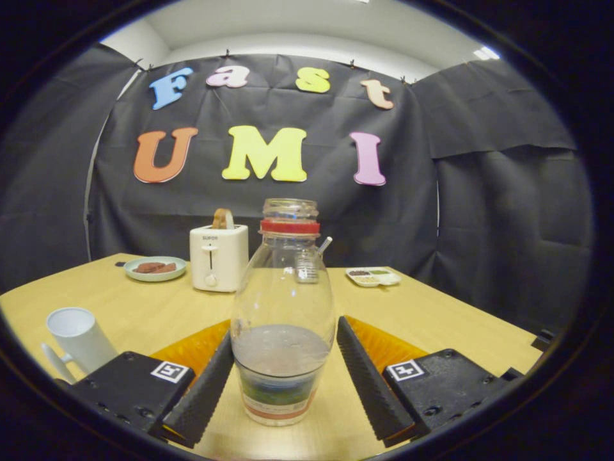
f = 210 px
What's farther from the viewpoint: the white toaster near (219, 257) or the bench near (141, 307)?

The white toaster.

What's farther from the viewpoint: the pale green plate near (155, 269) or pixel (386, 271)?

Pixel (386, 271).

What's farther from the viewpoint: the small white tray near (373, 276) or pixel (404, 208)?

Pixel (404, 208).

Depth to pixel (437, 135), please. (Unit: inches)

Around 35.1 inches.

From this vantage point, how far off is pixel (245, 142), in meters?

Around 0.788 meters.

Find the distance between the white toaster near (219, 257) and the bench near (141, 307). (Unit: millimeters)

Around 212 millimeters.

